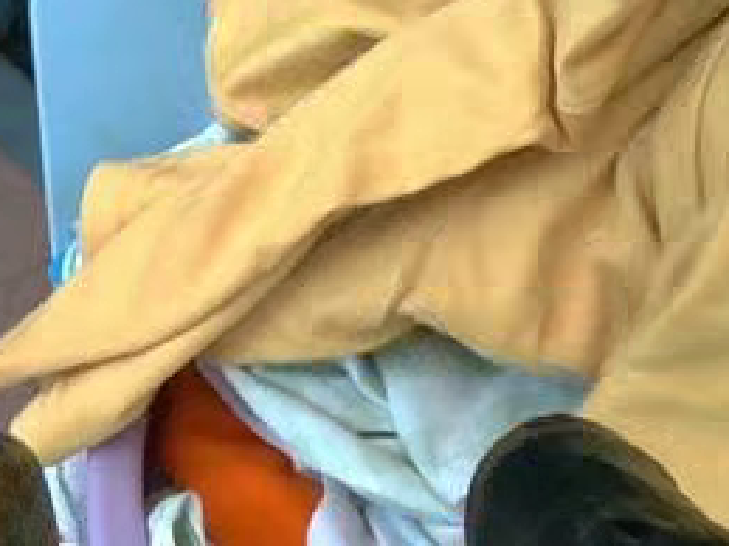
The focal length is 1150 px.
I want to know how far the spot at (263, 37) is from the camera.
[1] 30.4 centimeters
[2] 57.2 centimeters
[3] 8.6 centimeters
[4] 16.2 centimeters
[1]

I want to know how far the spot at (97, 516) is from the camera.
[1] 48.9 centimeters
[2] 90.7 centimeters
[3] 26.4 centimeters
[3]

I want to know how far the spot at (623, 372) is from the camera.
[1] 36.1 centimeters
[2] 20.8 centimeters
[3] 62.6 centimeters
[2]

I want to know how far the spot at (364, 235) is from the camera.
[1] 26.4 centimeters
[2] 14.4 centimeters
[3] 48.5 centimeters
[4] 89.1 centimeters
[1]

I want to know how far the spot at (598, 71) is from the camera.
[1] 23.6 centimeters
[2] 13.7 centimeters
[1]

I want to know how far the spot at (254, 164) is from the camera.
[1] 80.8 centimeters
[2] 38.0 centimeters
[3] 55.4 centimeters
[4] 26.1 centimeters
[4]

